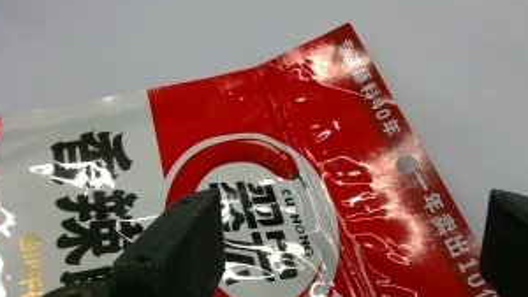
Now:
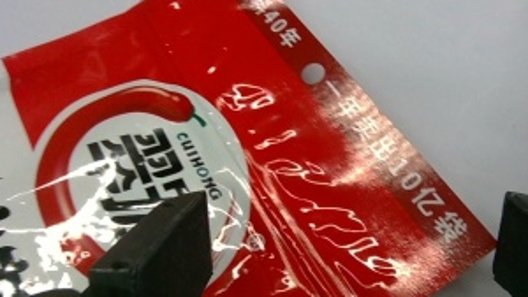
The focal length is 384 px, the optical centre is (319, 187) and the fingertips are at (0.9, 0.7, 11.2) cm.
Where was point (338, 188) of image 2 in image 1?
[411, 269]
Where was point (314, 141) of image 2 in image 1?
[397, 224]
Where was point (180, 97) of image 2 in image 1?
[288, 157]
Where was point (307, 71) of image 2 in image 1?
[401, 160]
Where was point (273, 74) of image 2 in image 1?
[372, 156]
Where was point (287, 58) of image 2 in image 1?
[386, 145]
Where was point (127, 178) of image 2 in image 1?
[237, 220]
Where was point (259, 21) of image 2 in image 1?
[367, 106]
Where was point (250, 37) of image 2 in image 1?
[357, 119]
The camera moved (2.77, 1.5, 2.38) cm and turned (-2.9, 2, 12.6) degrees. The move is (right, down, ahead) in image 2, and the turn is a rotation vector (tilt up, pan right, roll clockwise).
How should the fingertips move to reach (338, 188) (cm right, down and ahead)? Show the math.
Match in image 1: (411, 269)
Lens distortion: small
Corrected for the turn = (411, 269) rotated by (2.9, -2, -12.6) degrees = (410, 228)
Parallax in x = 410 - 338 = 72 px
Pixels from centre = 410 - 319 = 91 px
Depth = (focal length * move right - pixels from centre * move ahead) / parallax = (384 * 2.77 - 91 * 2.38) / 72 = (1063.68 - 216.58) / 72 = 847.1 / 72 = 11.8 cm
Right of the camera = (x - centre x) * depth / focal length = (338 - 319) * 11.8 / 384 = 0.6 cm
Down from the camera = (y - centre y) * depth / focal length = (188 - 187) * 11.8 / 384 = 0.0 cm
From the fingertips = (right, down, depth) - fingertips = (0.6, 0.0, 11.8) - (0.9, 0.7, 11.2) = (-0.3, -0.7, 0.6) cm
Between the fingers? maybe
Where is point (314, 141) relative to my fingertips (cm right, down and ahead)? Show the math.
Match in image 1: (397, 224)
Lens distortion: small
Corrected for the turn = (397, 224) rotated by (2.9, -2, -12.6) degrees = (387, 188)
Parallax in x = 387 - 314 = 73 px
Pixels from centre = 387 - 319 = 68 px
Depth = (focal length * move right - pixels from centre * move ahead) / parallax = (384 * 2.77 - 68 * 2.38) / 73 = (1063.68 - 161.84) / 73 = 901.84 / 73 = 12.4 cm
Right of the camera = (x - centre x) * depth / focal length = (314 - 319) * 12.4 / 384 = -0.2 cm
Down from the camera = (y - centre y) * depth / focal length = (141 - 187) * 12.4 / 384 = -1.5 cm
From the fingertips = (right, down, depth) - fingertips = (-0.2, -1.5, 12.4) - (0.9, 0.7, 11.2) = (-1.1, -2.2, 1.2) cm
Between the fingers? no
